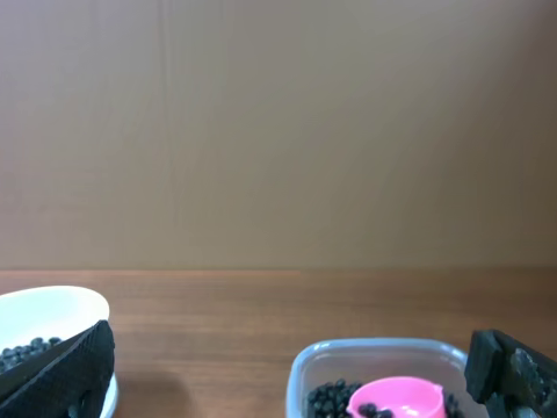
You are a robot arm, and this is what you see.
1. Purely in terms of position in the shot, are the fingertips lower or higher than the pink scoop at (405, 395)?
Higher.
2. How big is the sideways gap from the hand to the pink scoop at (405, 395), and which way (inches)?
3.7 in right.
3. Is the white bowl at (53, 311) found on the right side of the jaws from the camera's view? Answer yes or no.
No.
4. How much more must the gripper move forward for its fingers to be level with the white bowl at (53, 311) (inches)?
9.5 in.
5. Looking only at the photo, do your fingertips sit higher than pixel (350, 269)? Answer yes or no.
No.
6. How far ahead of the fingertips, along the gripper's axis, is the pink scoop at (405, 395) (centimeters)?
15.9 cm.
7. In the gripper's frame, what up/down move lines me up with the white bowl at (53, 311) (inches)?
7.7 in down.
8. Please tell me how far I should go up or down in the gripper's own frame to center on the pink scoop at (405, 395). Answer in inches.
8.4 in down.
